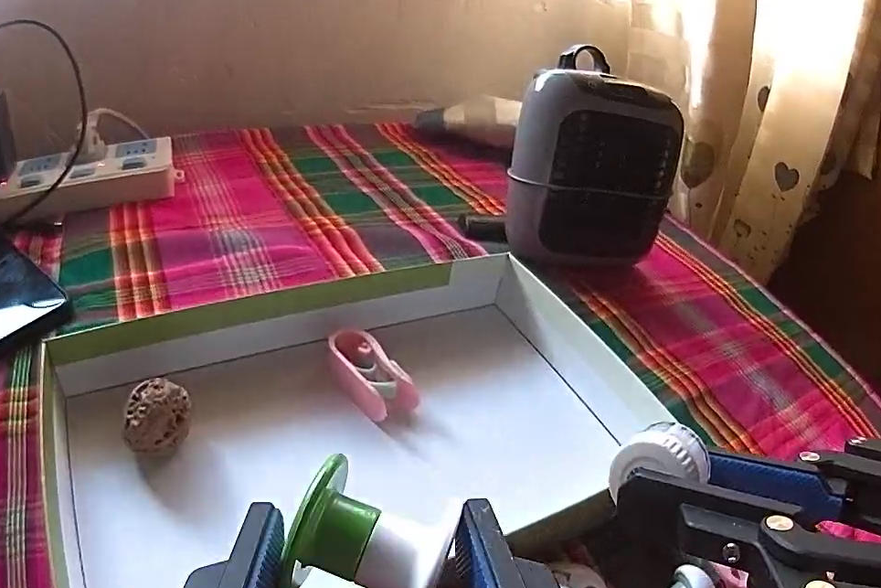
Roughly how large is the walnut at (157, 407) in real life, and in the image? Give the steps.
True size ≈ 3.2 cm
Edges: (154, 459), (160, 376)
Size in pixels = √((160 - 154)² + (459 - 376)²) = 83 px
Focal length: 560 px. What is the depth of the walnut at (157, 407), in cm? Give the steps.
Depth = focal length · true size / size in pixels = 560 · 3.2 / 83 = 21.6 cm
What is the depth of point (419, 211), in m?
0.409
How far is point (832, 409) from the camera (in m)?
0.286
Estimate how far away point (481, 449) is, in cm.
24.0
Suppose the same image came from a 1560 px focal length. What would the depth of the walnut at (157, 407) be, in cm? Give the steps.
Depth = focal length · true size / size in pixels = 1560 · 3.2 / 83 = 60.1 cm
